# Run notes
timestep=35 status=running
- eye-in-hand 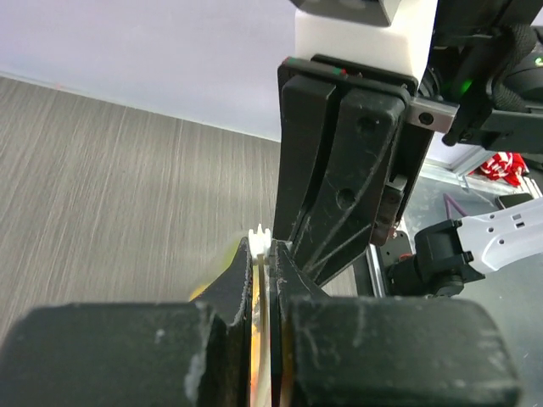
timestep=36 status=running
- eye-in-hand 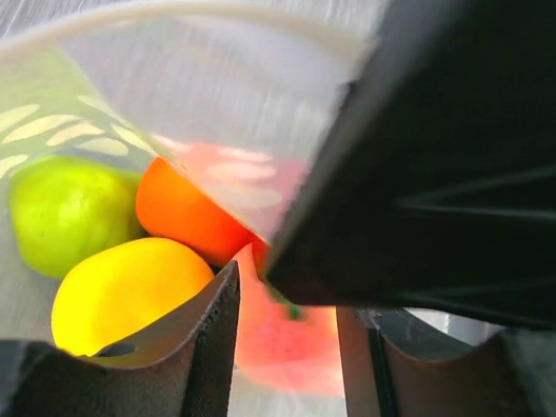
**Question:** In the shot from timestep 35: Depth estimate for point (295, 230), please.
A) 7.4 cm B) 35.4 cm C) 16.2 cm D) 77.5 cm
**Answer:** C)

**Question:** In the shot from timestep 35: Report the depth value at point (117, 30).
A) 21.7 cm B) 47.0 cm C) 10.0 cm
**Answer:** B)

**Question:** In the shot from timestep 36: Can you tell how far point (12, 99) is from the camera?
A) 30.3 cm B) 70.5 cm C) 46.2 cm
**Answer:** A)

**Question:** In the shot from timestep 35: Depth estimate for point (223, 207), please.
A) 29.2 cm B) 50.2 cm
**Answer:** B)

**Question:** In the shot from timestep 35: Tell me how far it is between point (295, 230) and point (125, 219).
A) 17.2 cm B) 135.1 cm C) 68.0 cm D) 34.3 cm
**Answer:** D)

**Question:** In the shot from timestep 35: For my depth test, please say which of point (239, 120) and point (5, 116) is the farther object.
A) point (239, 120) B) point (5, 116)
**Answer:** A)

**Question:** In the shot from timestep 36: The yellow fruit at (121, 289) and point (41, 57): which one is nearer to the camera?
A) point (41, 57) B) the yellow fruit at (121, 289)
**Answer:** B)

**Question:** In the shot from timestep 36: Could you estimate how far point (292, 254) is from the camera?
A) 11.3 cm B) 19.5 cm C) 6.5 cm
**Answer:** C)

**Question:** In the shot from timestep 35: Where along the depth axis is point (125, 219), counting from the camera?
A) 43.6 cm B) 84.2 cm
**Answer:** A)

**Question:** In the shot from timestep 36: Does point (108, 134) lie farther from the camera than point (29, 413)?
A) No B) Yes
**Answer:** B)

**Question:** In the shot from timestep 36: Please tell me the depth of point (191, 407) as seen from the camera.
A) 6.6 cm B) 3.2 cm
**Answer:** A)

